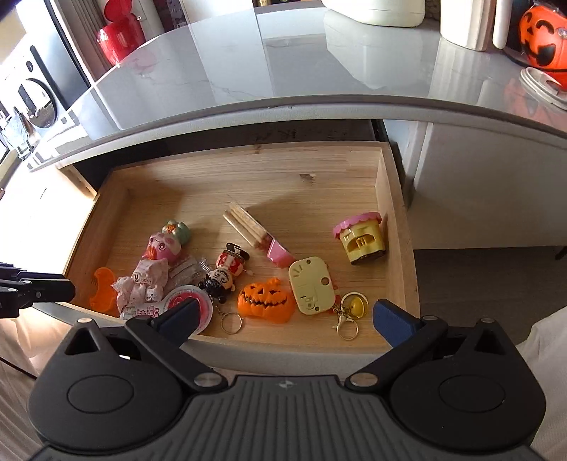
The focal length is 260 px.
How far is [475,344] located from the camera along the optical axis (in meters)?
0.062

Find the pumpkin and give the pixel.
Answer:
(266, 301)

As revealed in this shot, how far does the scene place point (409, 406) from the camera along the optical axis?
4.6 centimetres

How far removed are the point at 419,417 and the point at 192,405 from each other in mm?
49

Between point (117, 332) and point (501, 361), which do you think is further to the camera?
point (117, 332)

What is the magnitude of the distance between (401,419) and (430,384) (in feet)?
0.040

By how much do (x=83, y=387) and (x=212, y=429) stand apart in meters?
0.035

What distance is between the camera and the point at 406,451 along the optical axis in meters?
0.035

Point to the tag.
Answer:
(310, 287)

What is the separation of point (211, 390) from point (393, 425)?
0.042 meters

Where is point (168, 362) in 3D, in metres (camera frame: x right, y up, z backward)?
(-0.032, -0.031, -0.060)

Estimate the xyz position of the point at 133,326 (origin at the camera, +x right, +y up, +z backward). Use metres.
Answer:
(-0.054, -0.028, -0.077)

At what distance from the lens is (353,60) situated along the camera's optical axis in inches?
9.36

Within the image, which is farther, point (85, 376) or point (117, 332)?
point (117, 332)

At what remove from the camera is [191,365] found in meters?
0.062

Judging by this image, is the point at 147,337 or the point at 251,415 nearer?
the point at 251,415

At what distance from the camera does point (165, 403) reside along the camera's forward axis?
4.6cm

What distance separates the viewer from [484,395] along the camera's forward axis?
0.042 meters

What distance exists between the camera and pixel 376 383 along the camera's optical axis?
0.054m
